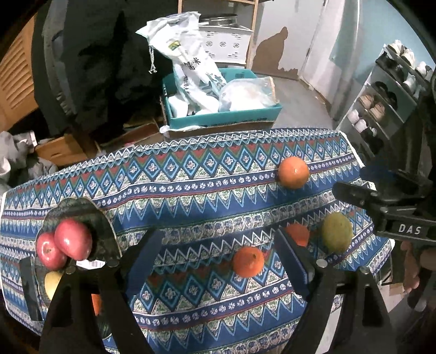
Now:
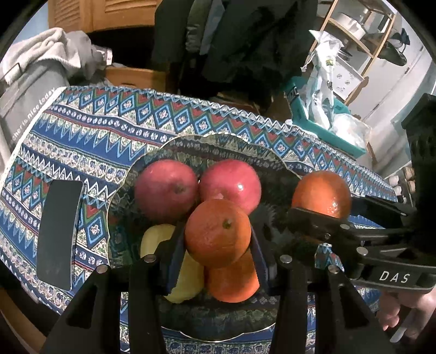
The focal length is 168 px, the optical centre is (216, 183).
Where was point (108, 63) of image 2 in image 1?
[35, 144]
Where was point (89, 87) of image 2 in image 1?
[16, 188]
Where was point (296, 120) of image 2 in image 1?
[169, 122]
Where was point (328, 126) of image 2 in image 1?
[217, 105]
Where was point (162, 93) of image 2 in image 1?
[46, 176]
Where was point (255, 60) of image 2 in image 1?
[121, 87]
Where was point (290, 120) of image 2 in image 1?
[162, 127]
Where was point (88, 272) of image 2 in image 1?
[48, 308]
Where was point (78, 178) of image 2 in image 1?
[28, 255]
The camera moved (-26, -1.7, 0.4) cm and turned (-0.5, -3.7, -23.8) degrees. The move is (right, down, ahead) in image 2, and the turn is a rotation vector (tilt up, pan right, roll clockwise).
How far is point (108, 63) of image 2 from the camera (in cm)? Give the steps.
Match in image 1: (35, 144)
Lens distortion: too large to triangulate
Depth ≈ 49.6 cm
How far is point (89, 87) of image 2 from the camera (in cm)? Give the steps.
Match in image 1: (16, 188)
Lens distortion: too large to triangulate
Depth ≈ 23.4 cm
